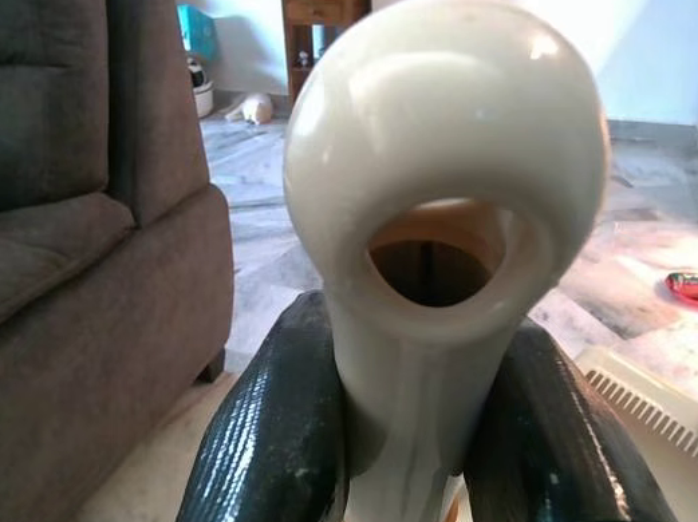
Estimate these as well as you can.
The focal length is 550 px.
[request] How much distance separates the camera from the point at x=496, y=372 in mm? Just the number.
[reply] 72
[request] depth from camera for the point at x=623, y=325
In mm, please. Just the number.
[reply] 1377
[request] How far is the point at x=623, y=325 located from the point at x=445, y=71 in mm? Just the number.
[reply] 1488
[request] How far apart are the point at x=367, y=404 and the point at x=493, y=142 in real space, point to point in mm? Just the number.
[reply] 38
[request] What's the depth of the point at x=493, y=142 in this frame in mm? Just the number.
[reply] 72
